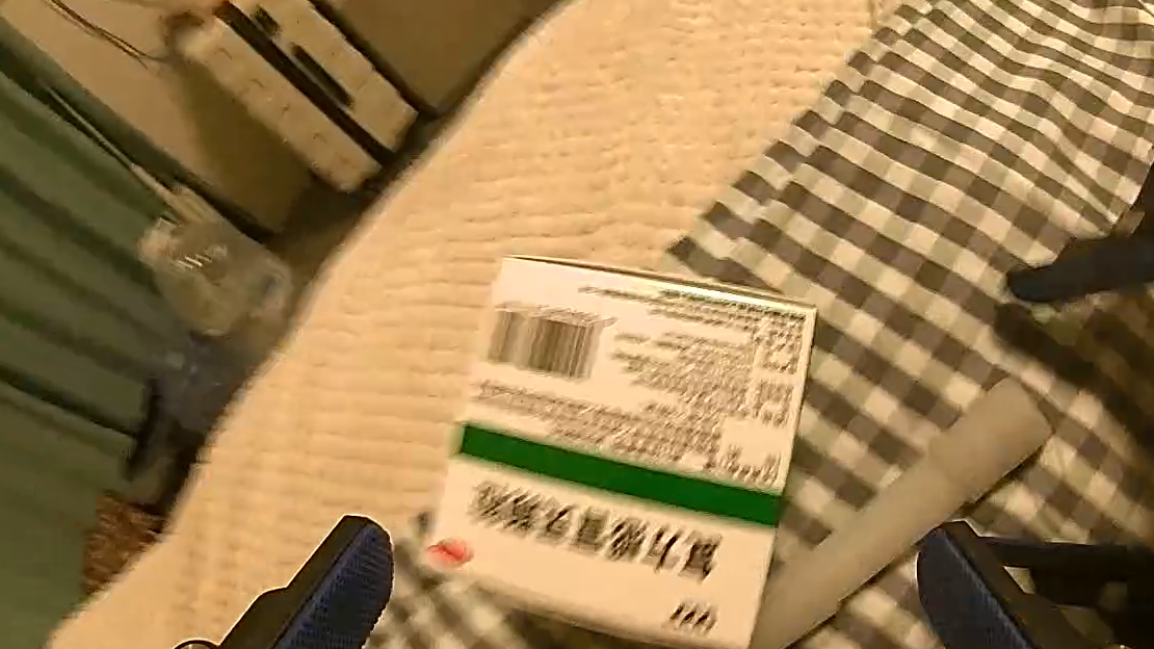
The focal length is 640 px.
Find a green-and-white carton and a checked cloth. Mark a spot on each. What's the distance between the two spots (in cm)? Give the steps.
Green-and-white carton: at (627, 450), depth ≈ 12.9 cm
Checked cloth: at (938, 150), depth ≈ 21.0 cm
Gap across the image ≈ 14.3 cm
Depth gap = 21.0 - 12.9 = 8.1 cm
Total distance = sqrt(gap across the image^2 + depth gap^2) = sqrt(14.3^2 + 8.1^2) = 16.4 cm
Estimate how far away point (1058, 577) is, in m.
0.128
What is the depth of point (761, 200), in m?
0.235
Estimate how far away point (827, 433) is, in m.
0.204
